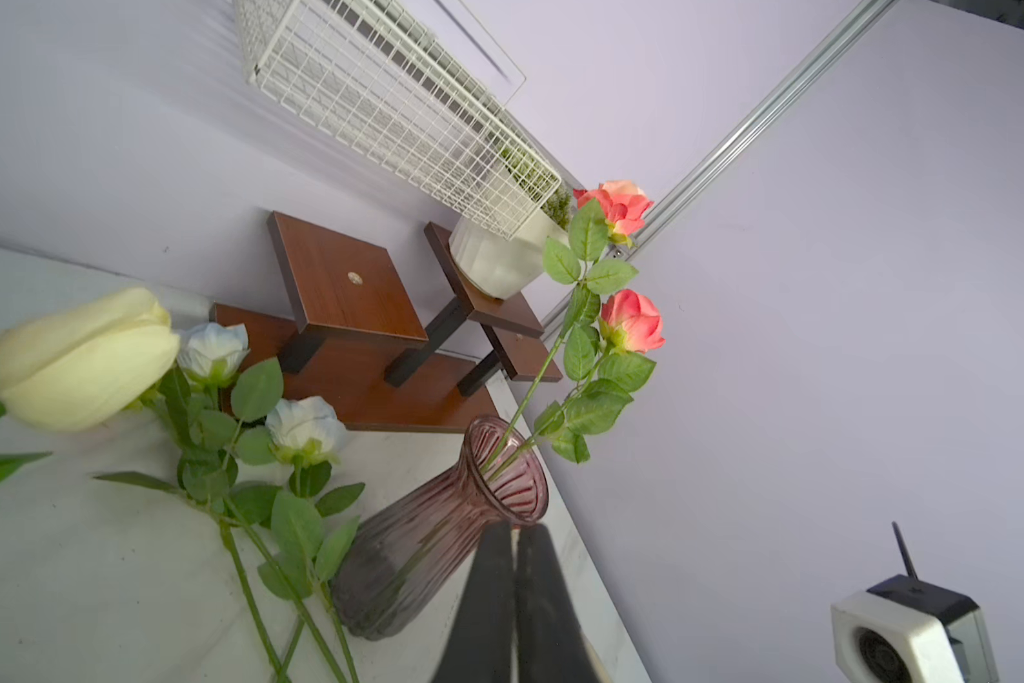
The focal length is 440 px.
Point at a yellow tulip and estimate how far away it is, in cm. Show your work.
Pixel: (69, 368)
Edge pixels: (67, 311), (104, 419)
Span in the image = √((104 - 67)² + (419 - 311)²) = 114 px
Physical span ≈ 3.3 cm
Distance from the camera = focal length · physical span / span in the image = 440 · 3.3 / 114 = 12.7 cm
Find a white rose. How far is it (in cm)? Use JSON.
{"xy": [306, 427], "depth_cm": 44.8}
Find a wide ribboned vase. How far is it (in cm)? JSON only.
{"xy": [413, 543], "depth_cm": 38.4}
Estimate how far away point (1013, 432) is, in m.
0.51
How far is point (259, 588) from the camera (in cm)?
37.9
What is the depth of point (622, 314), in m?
0.46
